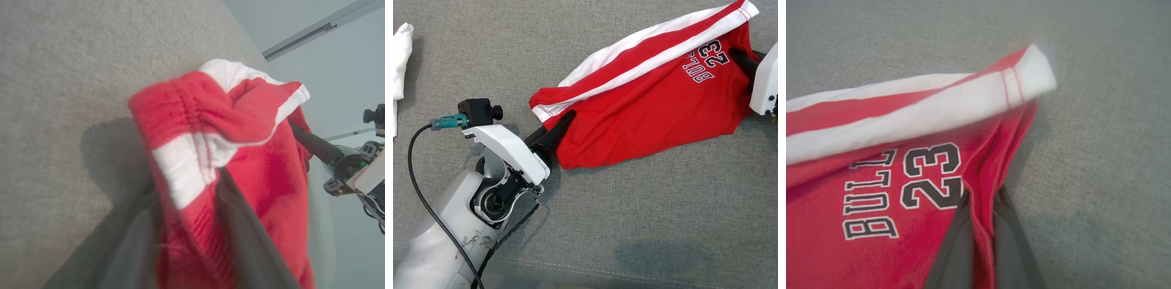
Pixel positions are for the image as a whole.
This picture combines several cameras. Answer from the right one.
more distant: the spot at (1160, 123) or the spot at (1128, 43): the spot at (1128, 43)
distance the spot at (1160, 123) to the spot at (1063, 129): 2 in
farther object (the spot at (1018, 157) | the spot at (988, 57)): the spot at (988, 57)
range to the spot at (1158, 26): 5 in
